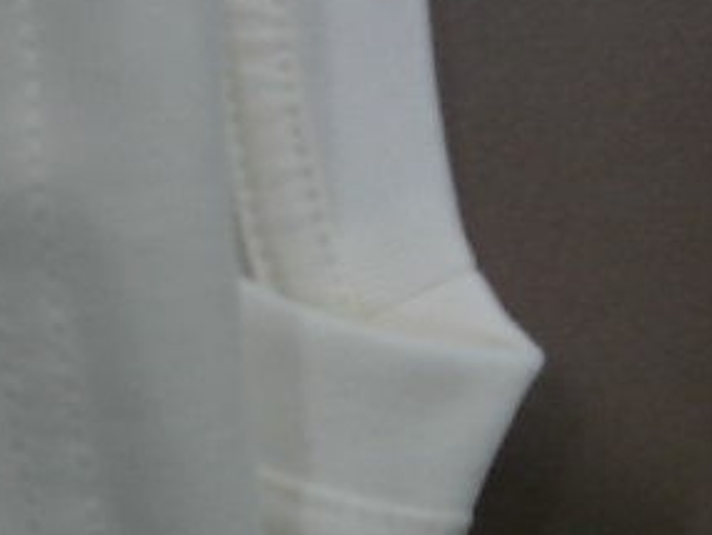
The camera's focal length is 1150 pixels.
Compute the depth of the surface at column 413, row 113 in camera coordinates. Roughly is fine. Answer in a sentence.
Looking through the camera, the surface at column 413, row 113 is about 15 centimeters away.
how far away is the surface at column 398, row 106 from the camera in this shot
Roughly is fine. Answer in a sentence.
From where the picture was taken, the surface at column 398, row 106 is about 15 centimeters away.
Depth estimate for the surface at column 311, row 203, please. Roughly is fine. Answer in a sentence.
The surface at column 311, row 203 is at a depth of 14 centimeters.
closer to camera: the surface at column 628, row 388 or the surface at column 81, row 341? Answer in a sentence.
For the surface at column 628, row 388 versus the surface at column 81, row 341, closer to the camera is the surface at column 81, row 341.
How far away does the surface at column 383, row 353 sit from the point where this was shot? Roughly is fine. Answer in a sentence.
Along the camera's viewing axis, the surface at column 383, row 353 is 14 centimeters out.
Using depth, how far is the surface at column 81, row 341 from the surface at column 398, row 106? Roughly is fine. Answer in a sentence.
distance from the surface at column 81, row 341 to the surface at column 398, row 106 is roughly 5 centimeters
Any idea how far the surface at column 383, row 353 is from the surface at column 413, row 113? Roughly is fine. Answer in a sentence.
The actual distance between the surface at column 383, row 353 and the surface at column 413, row 113 is close to 3 centimeters.
